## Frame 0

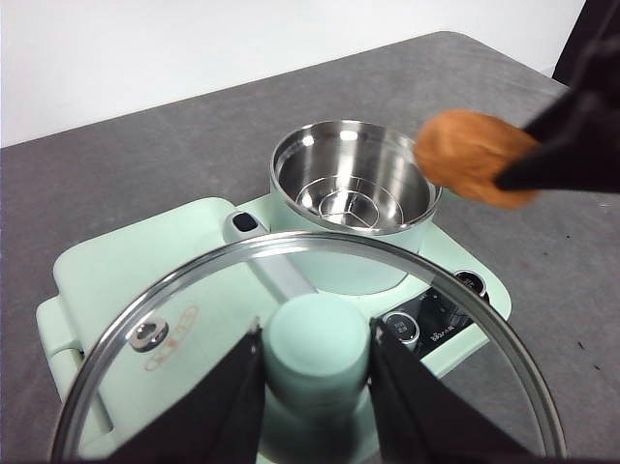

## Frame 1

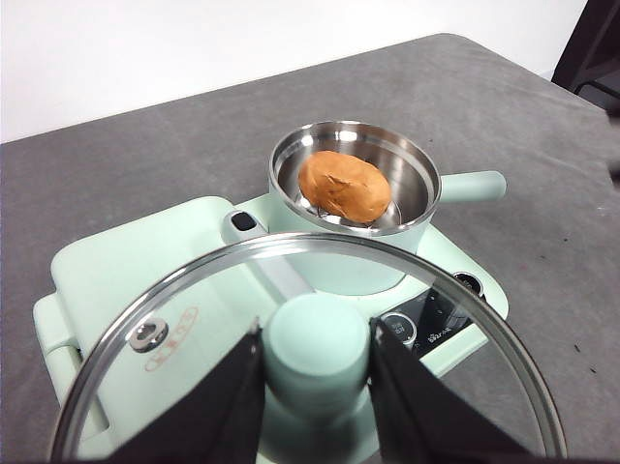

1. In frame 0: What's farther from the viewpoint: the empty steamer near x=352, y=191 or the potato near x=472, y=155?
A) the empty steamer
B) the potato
A)
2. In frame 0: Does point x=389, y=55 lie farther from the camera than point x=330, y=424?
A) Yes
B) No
A)
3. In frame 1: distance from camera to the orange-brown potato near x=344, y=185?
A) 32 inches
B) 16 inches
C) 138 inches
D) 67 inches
B)
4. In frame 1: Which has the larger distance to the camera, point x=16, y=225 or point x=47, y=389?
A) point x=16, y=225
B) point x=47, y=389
A)
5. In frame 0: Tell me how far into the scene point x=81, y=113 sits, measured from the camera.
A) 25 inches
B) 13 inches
A)
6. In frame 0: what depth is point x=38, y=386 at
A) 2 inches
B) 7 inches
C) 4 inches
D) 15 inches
D)
